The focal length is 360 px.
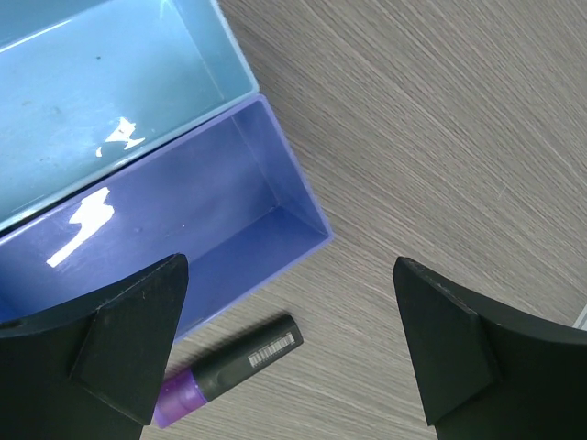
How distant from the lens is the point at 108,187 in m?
0.198

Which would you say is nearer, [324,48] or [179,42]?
[179,42]

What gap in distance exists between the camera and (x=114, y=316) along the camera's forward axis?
0.090 m

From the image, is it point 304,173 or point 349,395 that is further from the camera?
point 349,395

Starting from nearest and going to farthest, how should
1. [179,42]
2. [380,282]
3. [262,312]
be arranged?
[179,42] < [262,312] < [380,282]

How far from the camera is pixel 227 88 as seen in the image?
7.62 inches

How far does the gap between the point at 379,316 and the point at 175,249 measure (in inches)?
6.35

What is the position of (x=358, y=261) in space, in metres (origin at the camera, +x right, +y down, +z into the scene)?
(0.046, 0.031, 0.262)

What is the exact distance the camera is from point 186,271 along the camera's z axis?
152 mm

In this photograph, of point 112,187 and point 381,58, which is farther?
point 381,58

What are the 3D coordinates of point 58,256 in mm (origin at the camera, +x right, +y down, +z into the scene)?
(-132, 20, 198)

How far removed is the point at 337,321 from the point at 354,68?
0.581ft

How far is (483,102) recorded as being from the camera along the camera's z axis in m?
0.269

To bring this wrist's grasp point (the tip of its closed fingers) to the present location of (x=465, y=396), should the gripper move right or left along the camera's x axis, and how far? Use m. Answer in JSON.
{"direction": "right", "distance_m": 0.044}

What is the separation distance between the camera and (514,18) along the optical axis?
0.861 ft

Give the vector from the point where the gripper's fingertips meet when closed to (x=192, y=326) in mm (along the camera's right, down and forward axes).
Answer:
(-43, 30, 10)

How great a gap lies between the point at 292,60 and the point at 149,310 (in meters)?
0.169

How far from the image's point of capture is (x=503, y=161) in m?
0.287

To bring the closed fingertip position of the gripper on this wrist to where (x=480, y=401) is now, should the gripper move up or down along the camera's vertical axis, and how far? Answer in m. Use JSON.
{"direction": "down", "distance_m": 0.022}

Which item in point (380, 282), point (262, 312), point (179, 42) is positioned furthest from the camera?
point (380, 282)

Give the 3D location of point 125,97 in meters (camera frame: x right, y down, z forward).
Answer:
(-0.090, -0.065, 0.189)

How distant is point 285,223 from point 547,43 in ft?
0.834

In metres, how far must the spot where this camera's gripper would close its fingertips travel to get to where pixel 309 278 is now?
0.106

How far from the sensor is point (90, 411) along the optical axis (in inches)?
3.20

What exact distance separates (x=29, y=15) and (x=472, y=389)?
0.226 metres

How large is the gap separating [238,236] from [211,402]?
121mm

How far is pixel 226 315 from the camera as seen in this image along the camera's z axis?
0.779ft
